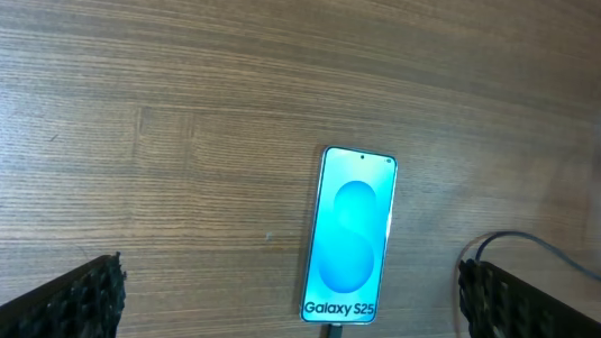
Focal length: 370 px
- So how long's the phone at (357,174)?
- 144 millimetres
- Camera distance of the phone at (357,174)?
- 309 millimetres
